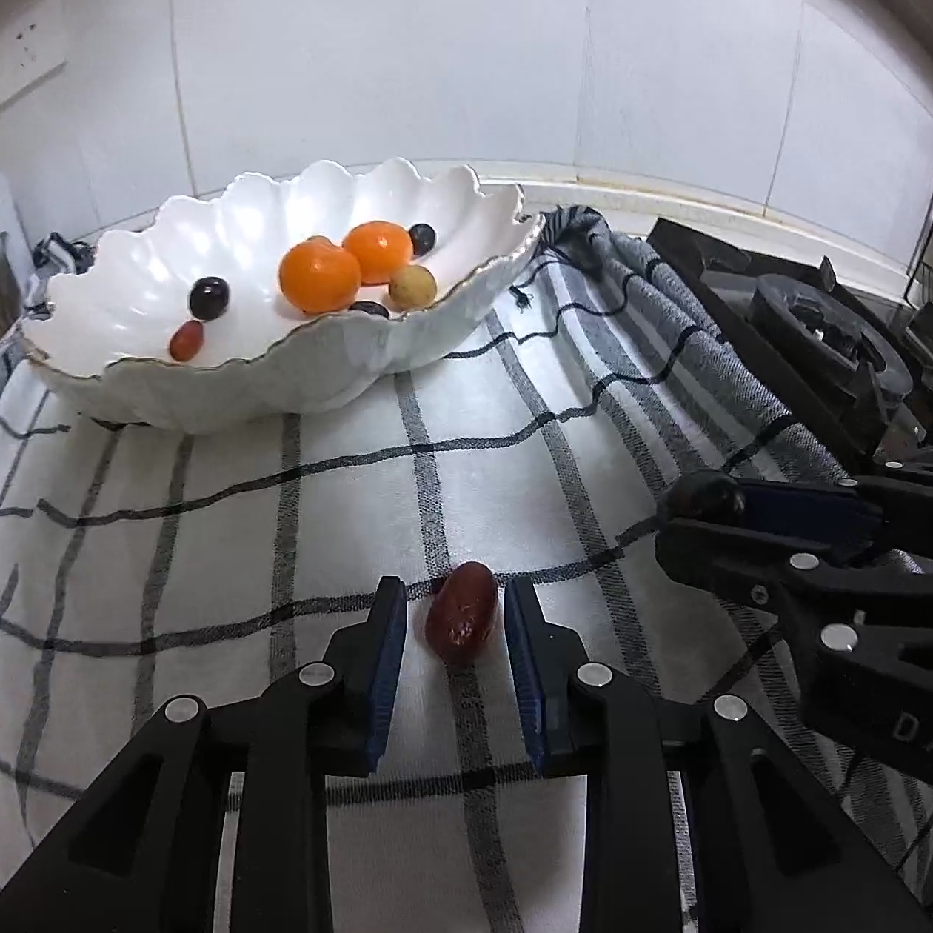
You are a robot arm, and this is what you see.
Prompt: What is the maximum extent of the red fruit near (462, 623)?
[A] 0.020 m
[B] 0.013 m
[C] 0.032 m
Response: C

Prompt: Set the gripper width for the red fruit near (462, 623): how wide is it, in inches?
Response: 0.7 in

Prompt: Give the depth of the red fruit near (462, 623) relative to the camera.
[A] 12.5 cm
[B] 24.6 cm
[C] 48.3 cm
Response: A

